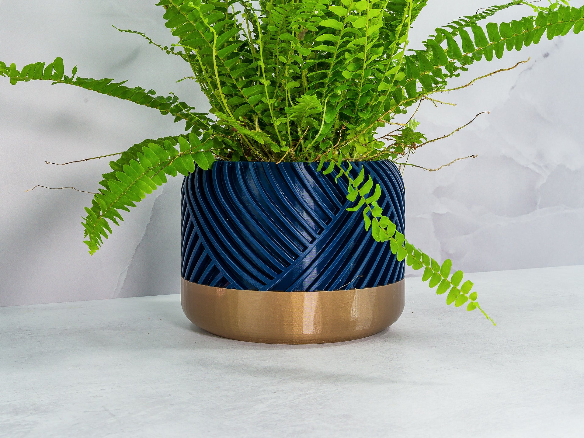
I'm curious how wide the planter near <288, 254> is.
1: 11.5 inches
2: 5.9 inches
2
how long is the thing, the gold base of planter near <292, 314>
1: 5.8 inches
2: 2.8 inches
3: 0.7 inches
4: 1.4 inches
1
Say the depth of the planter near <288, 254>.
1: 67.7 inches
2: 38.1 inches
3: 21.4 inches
3
